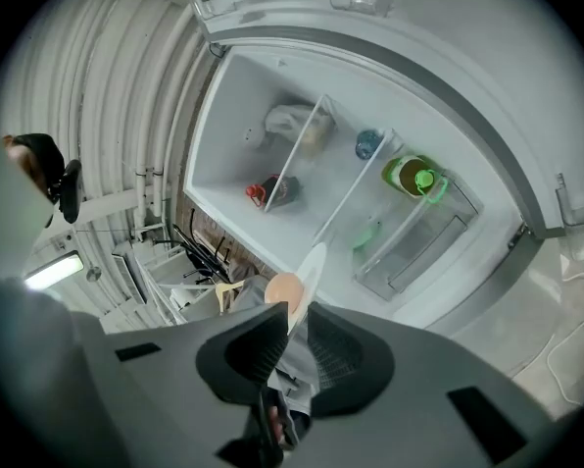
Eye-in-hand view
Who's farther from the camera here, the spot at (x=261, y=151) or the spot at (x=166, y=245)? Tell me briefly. Looks like the spot at (x=166, y=245).
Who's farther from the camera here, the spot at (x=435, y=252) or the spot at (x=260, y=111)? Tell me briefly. Looks like the spot at (x=260, y=111).
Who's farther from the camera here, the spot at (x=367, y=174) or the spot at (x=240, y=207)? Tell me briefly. Looks like the spot at (x=367, y=174).
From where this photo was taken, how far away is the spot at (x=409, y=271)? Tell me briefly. Around 33.0 centimeters.
